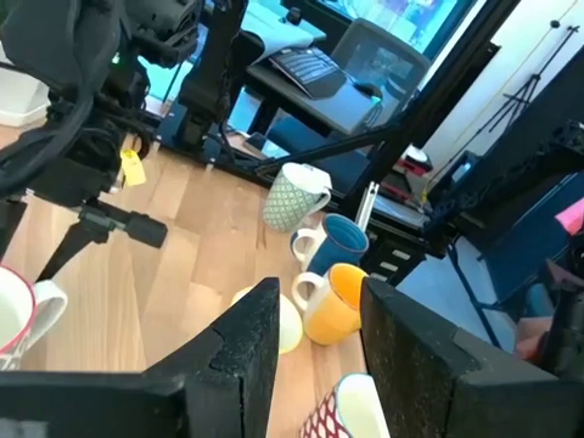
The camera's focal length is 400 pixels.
**Question:** Which is the more faraway one, point (444, 281) or point (60, 59)?
(A) point (60, 59) (B) point (444, 281)
**Answer:** (B) point (444, 281)

**Question:** What's the z-distance of point (265, 23) from the camera?
(A) 87 centimetres (B) 129 centimetres (C) 192 centimetres
**Answer:** (B) 129 centimetres

**Question:** Compute the norm of the vector from point (278, 130) to point (60, 59).
(A) 145 centimetres (B) 227 centimetres
**Answer:** (A) 145 centimetres

**Question:** How far is point (359, 348) from me, looking through this camera?
(A) 34 centimetres (B) 117 centimetres (C) 18 centimetres (D) 63 centimetres
**Answer:** (D) 63 centimetres

**Question:** Please tell me whether point (425, 232) or point (278, 130) is farther from the camera.
(A) point (278, 130) (B) point (425, 232)
**Answer:** (A) point (278, 130)

**Question:** Can you tell how far point (467, 55) is from the camera?
(A) 66 centimetres (B) 116 centimetres
**Answer:** (A) 66 centimetres

**Question:** What's the spatial distance between point (265, 23) and point (467, 55)?
(A) 400 centimetres (B) 182 centimetres (C) 83 centimetres (D) 879 centimetres
**Answer:** (C) 83 centimetres

